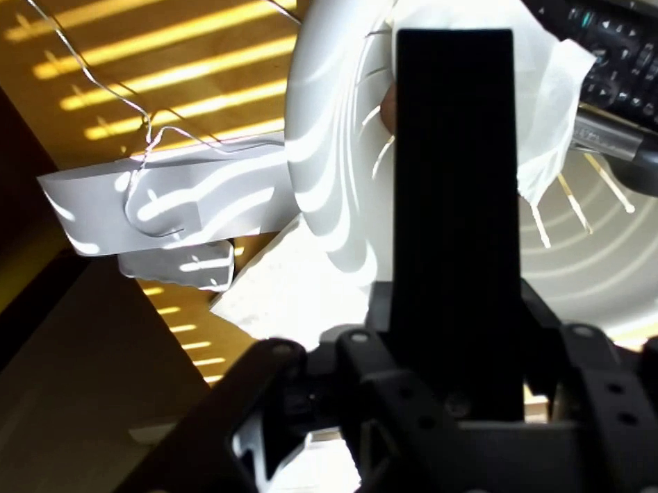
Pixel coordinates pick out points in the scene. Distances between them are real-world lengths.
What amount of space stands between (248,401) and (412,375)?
3.3cm

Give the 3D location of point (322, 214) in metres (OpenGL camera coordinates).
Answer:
(-0.003, 0.017, -0.270)

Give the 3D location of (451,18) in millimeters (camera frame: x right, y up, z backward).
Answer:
(71, 133, -293)

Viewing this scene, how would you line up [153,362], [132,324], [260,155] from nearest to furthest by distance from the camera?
[260,155] → [153,362] → [132,324]

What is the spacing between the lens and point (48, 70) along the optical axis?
16.16 inches

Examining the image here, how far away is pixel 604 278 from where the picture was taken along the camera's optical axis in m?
0.31

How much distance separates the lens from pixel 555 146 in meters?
0.26

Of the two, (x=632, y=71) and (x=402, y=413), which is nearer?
(x=402, y=413)

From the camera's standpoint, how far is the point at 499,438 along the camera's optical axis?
0.09m

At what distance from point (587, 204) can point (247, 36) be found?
0.27 m

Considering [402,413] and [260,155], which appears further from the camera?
[260,155]

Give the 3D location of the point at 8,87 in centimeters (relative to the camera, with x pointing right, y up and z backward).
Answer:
(-25.4, 12.7, -42.1)

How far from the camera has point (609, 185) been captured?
0.33 m

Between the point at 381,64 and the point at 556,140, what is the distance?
4.95 inches

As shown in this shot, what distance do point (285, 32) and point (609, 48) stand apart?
0.714 ft

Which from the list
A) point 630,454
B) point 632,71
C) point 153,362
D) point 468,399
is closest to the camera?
point 630,454

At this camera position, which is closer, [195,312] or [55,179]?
[55,179]

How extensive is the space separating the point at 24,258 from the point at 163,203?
49.3 centimetres

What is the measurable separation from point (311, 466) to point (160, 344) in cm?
55.4

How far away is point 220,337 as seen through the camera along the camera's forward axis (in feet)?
1.85

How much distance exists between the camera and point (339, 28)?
0.21m

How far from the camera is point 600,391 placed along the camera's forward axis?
0.09 m

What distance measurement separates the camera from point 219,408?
10.0 centimetres
